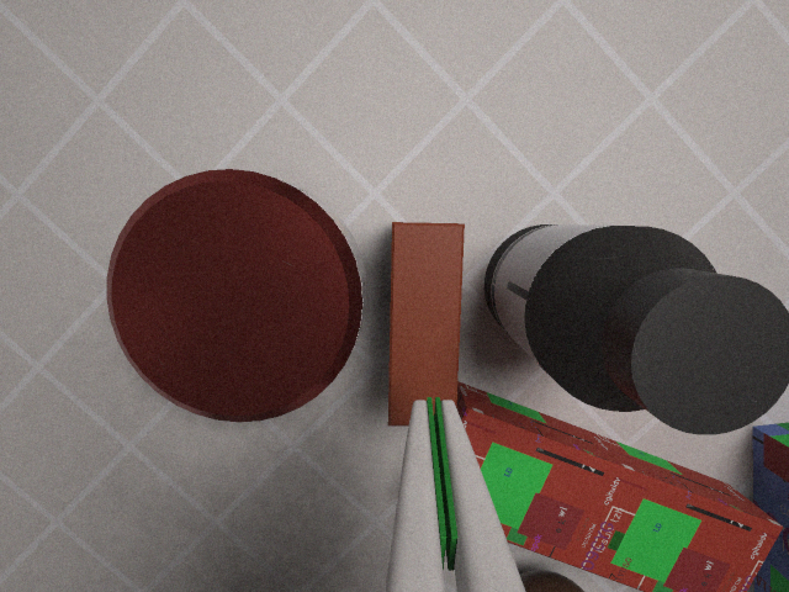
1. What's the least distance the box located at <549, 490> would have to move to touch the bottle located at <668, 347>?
2.5cm
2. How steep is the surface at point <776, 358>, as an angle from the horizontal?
0°
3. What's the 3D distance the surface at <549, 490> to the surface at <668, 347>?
10.2cm
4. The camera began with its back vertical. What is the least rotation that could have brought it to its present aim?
81°
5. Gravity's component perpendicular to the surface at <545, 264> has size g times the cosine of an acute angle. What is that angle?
90°
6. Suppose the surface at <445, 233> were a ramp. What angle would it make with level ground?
0°
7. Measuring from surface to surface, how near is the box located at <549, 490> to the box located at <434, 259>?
0.5cm
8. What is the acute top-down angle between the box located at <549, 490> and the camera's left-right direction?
21°
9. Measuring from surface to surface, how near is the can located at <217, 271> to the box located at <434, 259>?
0.9cm
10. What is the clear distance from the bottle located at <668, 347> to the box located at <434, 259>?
1.5cm
